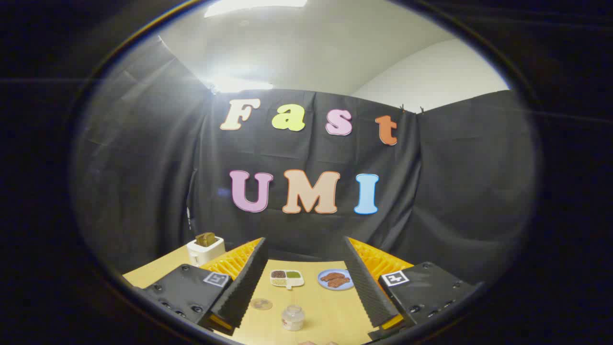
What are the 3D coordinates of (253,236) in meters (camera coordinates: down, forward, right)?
(0.429, 0.907, -0.373)

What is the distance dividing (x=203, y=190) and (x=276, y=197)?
0.54 meters

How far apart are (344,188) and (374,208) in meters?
0.25

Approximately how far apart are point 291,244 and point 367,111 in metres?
1.23

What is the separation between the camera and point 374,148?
1.01 m

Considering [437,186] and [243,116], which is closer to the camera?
[437,186]

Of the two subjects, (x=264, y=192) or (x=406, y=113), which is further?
(x=406, y=113)

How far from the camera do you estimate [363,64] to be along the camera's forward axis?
4.533ft

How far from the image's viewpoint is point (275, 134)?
998mm

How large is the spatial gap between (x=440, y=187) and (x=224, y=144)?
1.50 m

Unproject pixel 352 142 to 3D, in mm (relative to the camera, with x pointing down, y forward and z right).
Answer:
(-282, 1010, 280)

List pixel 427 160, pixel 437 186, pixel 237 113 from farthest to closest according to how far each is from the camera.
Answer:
pixel 237 113 → pixel 427 160 → pixel 437 186

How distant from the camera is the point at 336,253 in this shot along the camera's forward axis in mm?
888

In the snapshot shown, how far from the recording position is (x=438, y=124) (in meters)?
0.82

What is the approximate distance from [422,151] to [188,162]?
171.9 cm

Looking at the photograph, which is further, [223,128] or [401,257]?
[223,128]

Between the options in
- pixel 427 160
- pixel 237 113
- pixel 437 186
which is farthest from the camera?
pixel 237 113

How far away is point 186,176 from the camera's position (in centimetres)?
84.7

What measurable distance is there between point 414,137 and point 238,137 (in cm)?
130.4

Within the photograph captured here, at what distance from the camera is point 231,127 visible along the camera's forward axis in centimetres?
98.9

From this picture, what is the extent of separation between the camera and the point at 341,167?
3.204 ft

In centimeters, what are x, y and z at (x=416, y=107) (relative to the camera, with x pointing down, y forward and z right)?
(-76.8, 107.5, 99.5)

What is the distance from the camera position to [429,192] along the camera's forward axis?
0.83 meters
